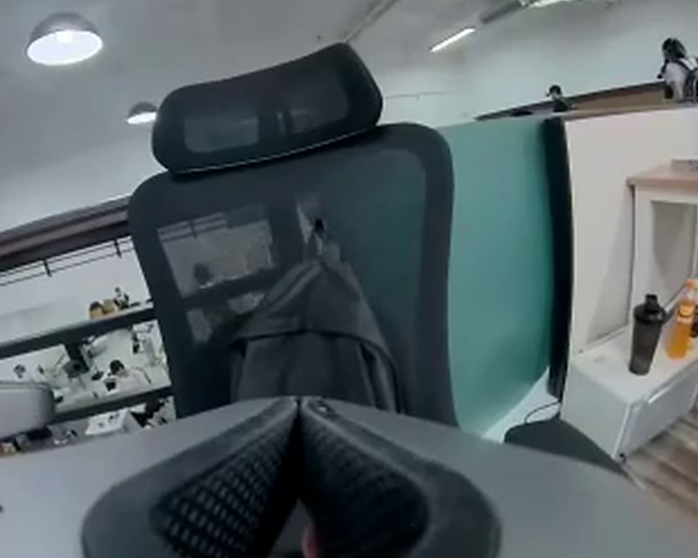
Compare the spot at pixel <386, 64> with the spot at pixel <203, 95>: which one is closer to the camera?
the spot at pixel <203, 95>
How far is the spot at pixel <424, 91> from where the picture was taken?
5.85 meters
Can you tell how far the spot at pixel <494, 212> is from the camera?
0.77 meters
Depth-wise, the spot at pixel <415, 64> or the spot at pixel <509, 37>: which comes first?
the spot at pixel <509, 37>
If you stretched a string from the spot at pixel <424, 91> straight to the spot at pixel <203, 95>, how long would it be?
6.50 meters
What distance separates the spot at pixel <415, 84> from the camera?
5.74 meters
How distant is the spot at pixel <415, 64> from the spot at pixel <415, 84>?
0.41 meters
